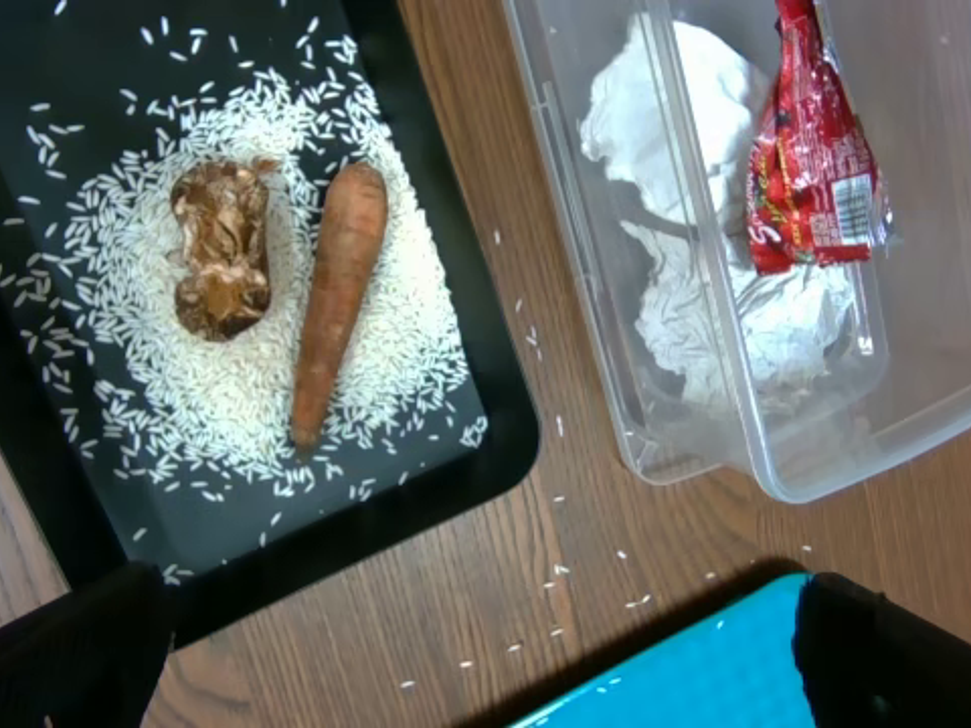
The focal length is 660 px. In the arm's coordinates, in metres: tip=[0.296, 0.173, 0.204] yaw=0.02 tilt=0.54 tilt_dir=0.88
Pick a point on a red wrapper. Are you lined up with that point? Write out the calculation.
Red wrapper: pixel (814, 170)
Spot straight below the gripper: (312, 422)
Error right in the picture ≈ 0.244 m
Error up in the picture ≈ 0.122 m
Picture right, in the arm's axes = (cos(yaw), sin(yaw)) = (cos(0.02), sin(0.02)) = (1.000, 0.020)
Picture up, in the arm's axes = (-sin(yaw), cos(yaw)) = (-0.020, 1.000)
Move = error right × picture right + error up × picture up = 0.244 × (1.000, 0.020) + 0.122 × (-0.020, 1.000) = (0.242, 0.127) m
Target = tip + move = (0.296, 0.173) + (0.242, 0.127) = (0.538, 0.300) m
Distance to move = √(0.242² + 0.127²) = 0.273 m
Lined up (within 0.02 m)? 0.273 ≥ 0.02, so no
